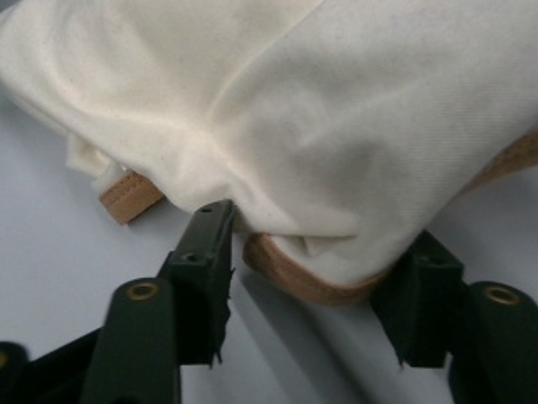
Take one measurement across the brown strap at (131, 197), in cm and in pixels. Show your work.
True span ~ 1.2 cm
Edge pixels: (119, 182), (142, 211)
Span in the image = sqrt((142 - 119)**2 + (211 - 182)**2) = 37 px
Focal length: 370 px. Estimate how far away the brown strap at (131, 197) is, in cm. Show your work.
Depth = focal length * true span / span in the image = 370 * 1.2 / 37 = 12.0 cm
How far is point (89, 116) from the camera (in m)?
0.11
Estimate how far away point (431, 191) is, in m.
0.07
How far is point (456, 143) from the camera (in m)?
0.07
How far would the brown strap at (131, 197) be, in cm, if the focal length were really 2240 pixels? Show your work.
Depth = focal length * true span / span in the image = 2240 * 1.2 / 37 = 72.6 cm
